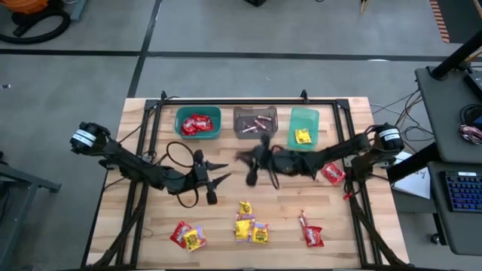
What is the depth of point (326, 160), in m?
0.741
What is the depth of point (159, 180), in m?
0.787
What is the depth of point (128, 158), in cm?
72.1
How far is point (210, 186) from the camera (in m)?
0.801
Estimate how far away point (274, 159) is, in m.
0.797
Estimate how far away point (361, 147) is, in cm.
67.1
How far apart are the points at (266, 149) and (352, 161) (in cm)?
38.6
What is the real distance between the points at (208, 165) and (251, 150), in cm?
15.4
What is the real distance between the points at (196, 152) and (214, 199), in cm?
17.0
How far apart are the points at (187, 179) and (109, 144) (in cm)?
25.5
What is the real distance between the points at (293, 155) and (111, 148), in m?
0.528
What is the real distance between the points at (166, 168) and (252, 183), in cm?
29.3
